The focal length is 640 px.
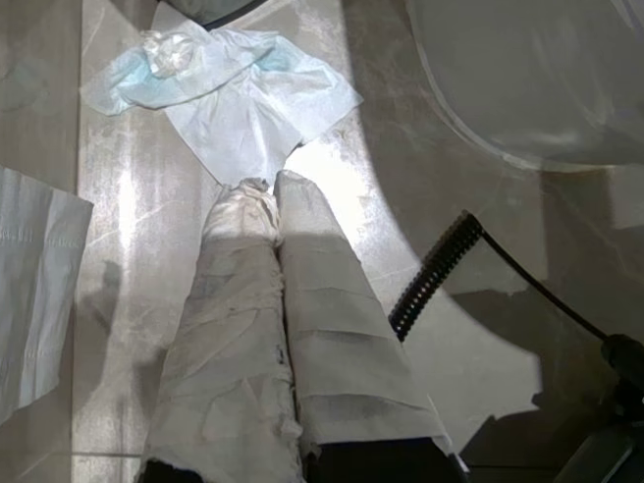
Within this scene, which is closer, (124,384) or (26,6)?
(26,6)

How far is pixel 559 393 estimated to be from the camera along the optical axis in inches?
25.36

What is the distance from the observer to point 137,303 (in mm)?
595

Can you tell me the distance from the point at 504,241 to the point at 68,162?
0.424 m

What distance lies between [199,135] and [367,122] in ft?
0.544

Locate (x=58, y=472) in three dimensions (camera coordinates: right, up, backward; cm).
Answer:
(-24.0, -21.2, -54.5)

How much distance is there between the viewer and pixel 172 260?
0.605 m

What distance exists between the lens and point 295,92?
62.9cm

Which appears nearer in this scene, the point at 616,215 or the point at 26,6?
the point at 26,6

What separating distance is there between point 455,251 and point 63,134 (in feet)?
1.273

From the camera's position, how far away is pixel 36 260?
252mm

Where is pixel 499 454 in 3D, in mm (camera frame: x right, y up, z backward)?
(162, -200, -634)

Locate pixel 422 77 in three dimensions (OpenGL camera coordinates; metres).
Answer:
(0.095, 0.162, -0.649)

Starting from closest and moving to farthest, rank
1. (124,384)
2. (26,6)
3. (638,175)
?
(26,6)
(124,384)
(638,175)

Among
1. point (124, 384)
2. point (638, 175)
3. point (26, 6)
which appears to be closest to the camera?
point (26, 6)

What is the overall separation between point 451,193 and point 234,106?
227mm

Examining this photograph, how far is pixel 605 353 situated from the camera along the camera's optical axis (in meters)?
0.525

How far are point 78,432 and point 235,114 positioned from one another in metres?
0.343

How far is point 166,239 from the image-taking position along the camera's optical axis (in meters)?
0.606

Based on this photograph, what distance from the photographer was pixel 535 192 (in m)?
0.649

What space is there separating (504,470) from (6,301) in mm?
536

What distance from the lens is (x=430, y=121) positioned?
25.46 inches
